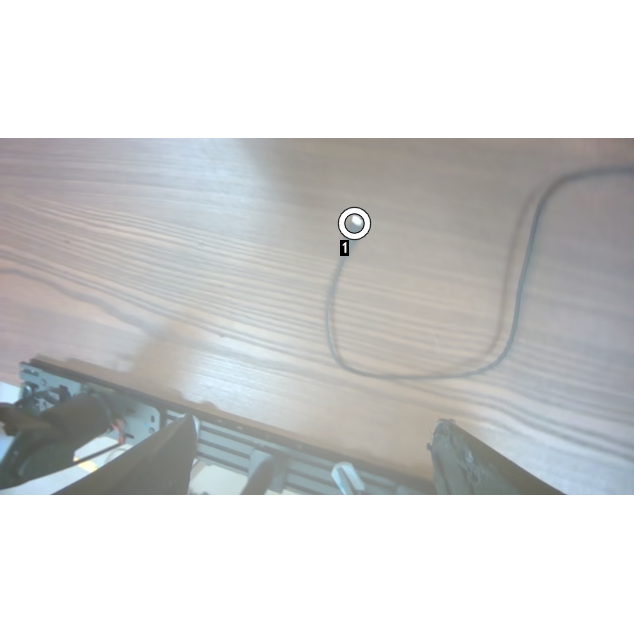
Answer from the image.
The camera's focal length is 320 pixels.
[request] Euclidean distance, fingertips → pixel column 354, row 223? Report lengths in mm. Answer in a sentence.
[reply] The distance from the fingertips to pixel column 354, row 223 is 269 millimetres.
